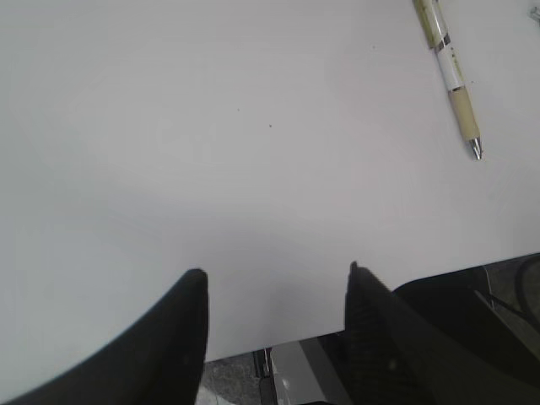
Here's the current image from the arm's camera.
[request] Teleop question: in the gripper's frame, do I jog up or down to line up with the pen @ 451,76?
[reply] Up
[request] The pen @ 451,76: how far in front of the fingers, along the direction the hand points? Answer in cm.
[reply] 21.6 cm
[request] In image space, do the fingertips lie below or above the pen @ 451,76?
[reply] Below
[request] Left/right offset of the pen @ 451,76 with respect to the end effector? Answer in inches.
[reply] Right by 5.1 in
